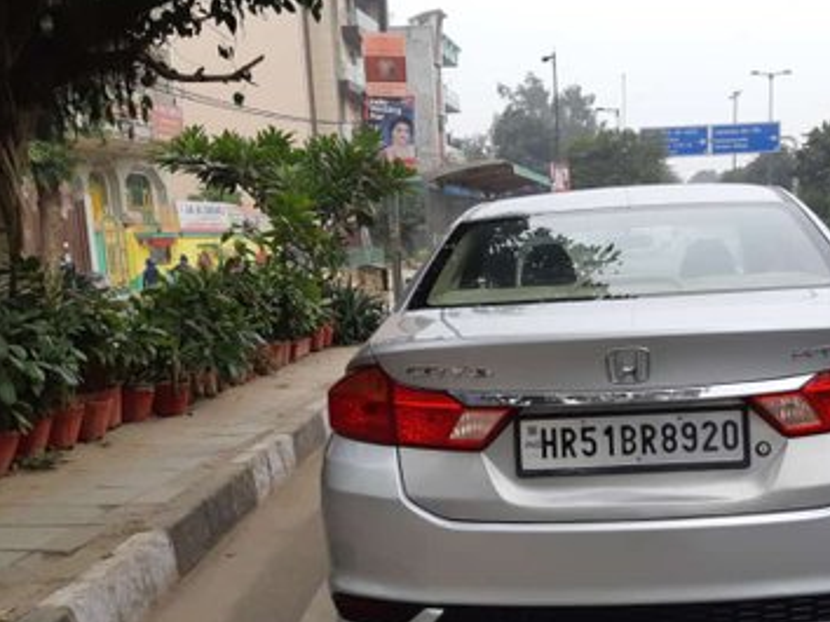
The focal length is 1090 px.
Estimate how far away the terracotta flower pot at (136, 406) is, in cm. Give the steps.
Endpoints: (137, 385), (137, 422)
Physical size ~ 25.0 cm
Size in the image = 422 - 385 = 37 px
Depth = focal length * physical size / size in the image = 1090 * 25.0 / 37 = 736.5 cm
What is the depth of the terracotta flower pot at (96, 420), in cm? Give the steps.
Endpoints: (98, 391), (92, 442)
Physical size ~ 30.5 cm
Size in the image = sqrt((98 - 92)**2 + (442 - 391)**2) = 51 px
Depth = focal length * physical size / size in the image = 1090 * 30.5 / 51 = 651.9 cm
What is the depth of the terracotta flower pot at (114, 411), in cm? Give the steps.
Endpoints: (113, 387), (115, 428)
Physical size ~ 26.6 cm
Size in the image = sqrt((115 - 113)**2 + (428 - 387)**2) = 41 px
Depth = focal length * physical size / size in the image = 1090 * 26.6 / 41 = 707.2 cm
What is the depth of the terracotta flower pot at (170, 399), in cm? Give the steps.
Endpoints: (154, 399), (191, 399)
Physical size ~ 25.9 cm
Size in the image = 191 - 154 = 37 px
Depth = focal length * physical size / size in the image = 1090 * 25.9 / 37 = 763.0 cm
